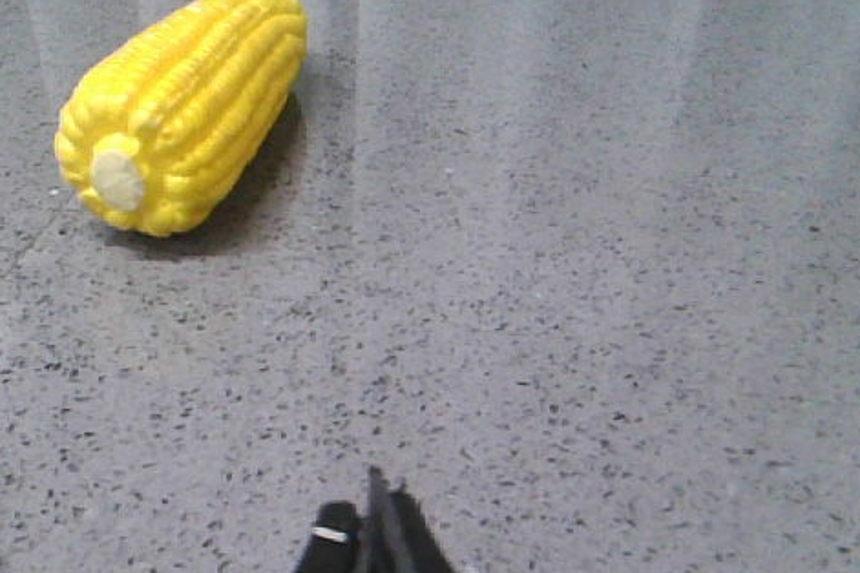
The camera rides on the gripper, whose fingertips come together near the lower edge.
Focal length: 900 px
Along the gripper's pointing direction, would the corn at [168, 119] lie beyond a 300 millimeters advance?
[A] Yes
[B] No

[B]

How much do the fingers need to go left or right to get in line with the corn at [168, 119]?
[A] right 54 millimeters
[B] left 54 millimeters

[B]

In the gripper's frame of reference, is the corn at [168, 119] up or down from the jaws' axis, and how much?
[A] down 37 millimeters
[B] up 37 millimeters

[B]

